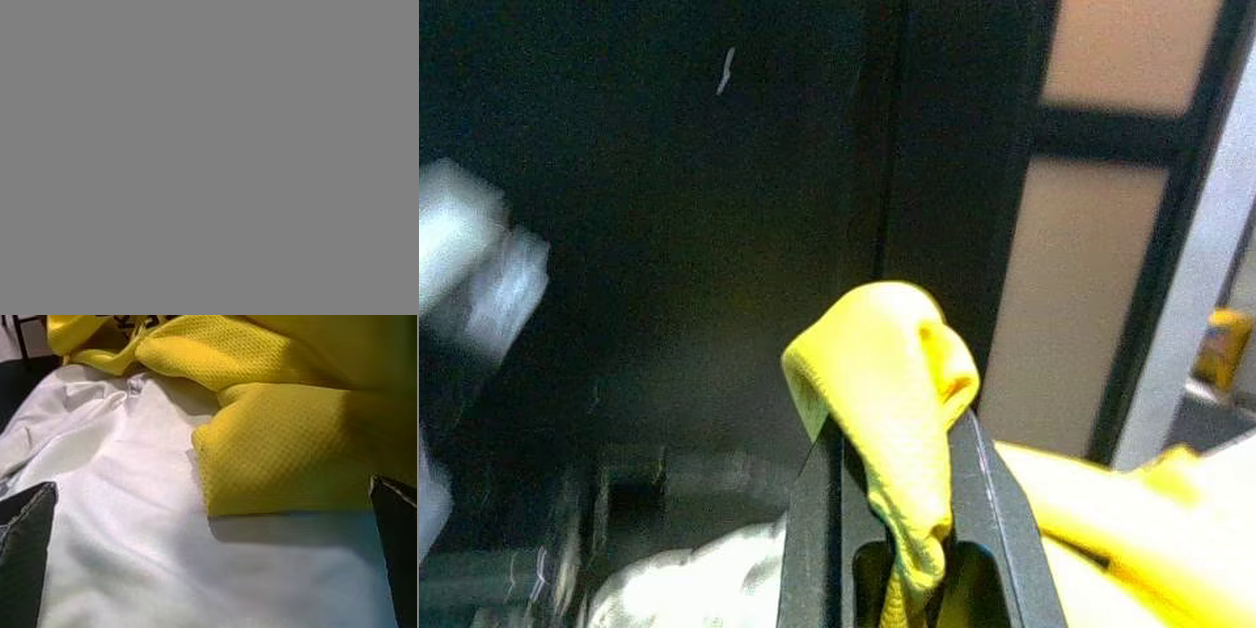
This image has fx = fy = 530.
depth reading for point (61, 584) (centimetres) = 14.6
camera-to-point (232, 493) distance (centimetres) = 15.3
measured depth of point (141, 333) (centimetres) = 25.8
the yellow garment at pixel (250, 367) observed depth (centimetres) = 20.2
